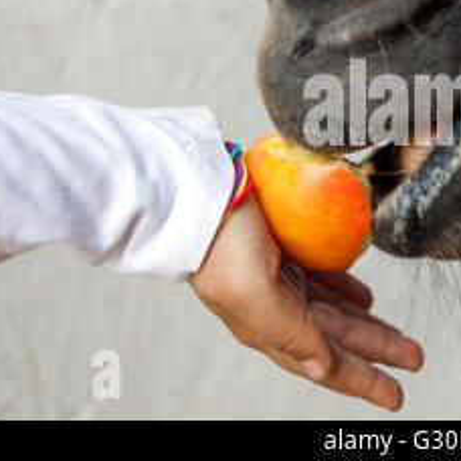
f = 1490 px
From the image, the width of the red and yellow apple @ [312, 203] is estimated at 62 mm.
